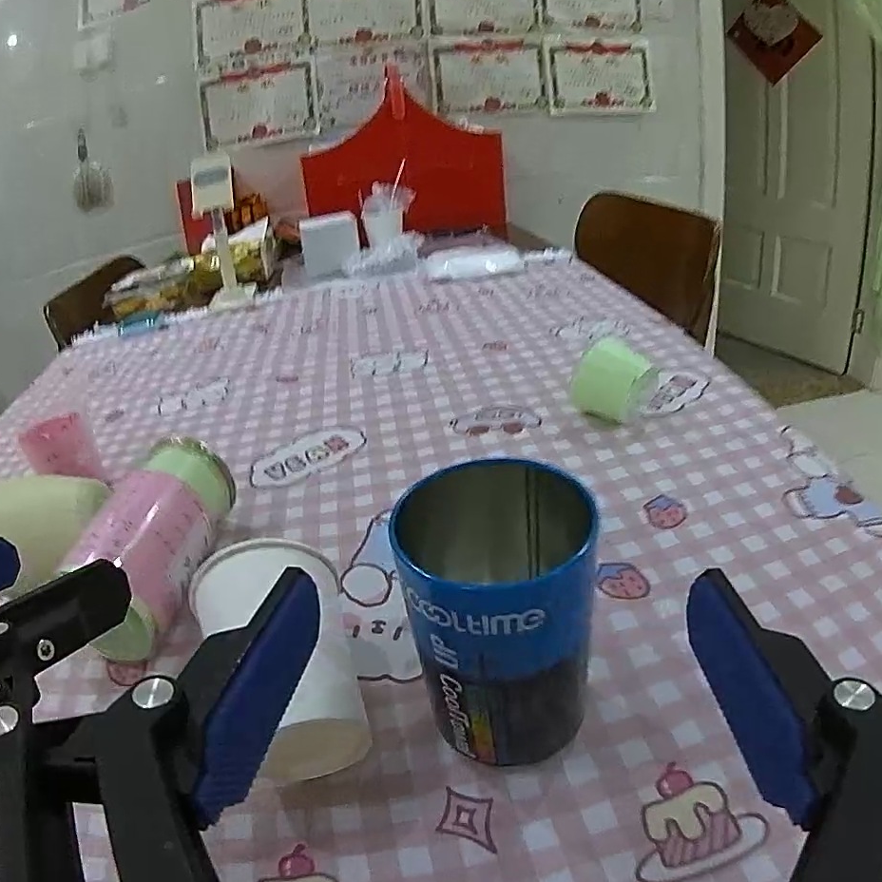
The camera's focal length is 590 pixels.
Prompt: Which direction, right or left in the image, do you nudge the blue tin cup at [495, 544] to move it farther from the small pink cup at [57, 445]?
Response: right

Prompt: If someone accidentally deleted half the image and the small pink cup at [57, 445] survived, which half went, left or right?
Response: right

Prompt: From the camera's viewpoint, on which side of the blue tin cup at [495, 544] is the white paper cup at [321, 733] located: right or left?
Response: left

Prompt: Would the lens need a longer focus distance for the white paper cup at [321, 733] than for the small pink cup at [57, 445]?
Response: no

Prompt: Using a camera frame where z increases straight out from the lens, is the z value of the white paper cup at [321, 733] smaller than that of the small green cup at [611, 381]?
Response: yes

